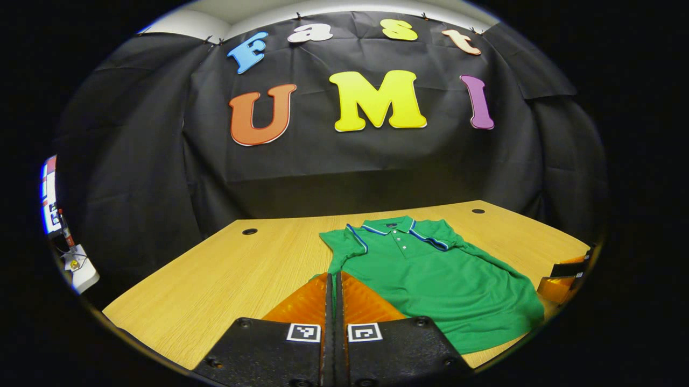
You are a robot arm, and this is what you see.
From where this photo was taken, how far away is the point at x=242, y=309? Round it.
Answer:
Somewhere near 8 inches.
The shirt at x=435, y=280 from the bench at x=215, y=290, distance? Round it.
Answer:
I'd say 17 inches.
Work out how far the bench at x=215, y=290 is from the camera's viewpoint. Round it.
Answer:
9 inches or so.
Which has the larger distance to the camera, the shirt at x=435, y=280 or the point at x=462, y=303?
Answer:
Probably the shirt at x=435, y=280.
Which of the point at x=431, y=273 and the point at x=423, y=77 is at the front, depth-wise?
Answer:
The point at x=431, y=273, I think.
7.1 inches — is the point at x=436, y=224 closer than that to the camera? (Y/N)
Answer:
N
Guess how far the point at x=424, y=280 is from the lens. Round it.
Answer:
Roughly 10 inches from the viewpoint.
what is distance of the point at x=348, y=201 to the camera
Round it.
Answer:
Roughly 25 inches from the viewpoint.
